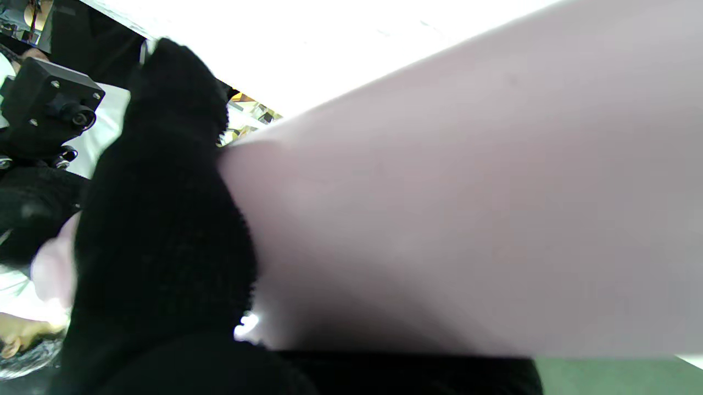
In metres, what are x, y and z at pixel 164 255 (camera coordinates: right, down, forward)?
(-0.034, 0.009, 0.057)

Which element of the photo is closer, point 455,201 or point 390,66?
point 455,201

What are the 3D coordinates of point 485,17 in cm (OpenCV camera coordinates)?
(9.6, -13.2, 20.5)

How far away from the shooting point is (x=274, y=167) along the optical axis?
68 mm

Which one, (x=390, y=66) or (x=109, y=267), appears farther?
(x=390, y=66)

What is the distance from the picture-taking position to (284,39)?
15.23 inches

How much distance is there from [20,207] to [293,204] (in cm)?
18.7

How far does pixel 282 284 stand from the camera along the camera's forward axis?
0.071 meters

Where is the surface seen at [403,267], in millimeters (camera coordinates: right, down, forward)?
(12, 12, 63)

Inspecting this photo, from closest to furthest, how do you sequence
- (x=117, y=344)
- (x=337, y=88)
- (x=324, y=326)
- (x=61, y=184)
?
(x=117, y=344) → (x=324, y=326) → (x=61, y=184) → (x=337, y=88)

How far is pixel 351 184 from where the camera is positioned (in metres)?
0.063

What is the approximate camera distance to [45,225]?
0.160 meters

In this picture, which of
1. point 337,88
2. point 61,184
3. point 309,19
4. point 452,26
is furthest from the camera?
point 337,88

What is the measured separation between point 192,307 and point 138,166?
0.105 ft

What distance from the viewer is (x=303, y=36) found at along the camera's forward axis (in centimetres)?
35.2

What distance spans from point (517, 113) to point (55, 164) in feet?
0.895

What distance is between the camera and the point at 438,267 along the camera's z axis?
0.060 meters

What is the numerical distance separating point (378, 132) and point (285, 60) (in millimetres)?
466

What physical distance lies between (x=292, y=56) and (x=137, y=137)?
1.394ft

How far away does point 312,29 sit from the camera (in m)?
0.328

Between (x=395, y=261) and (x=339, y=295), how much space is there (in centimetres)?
1.6

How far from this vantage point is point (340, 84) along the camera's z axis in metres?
0.460

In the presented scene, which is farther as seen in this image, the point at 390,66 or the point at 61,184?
the point at 390,66
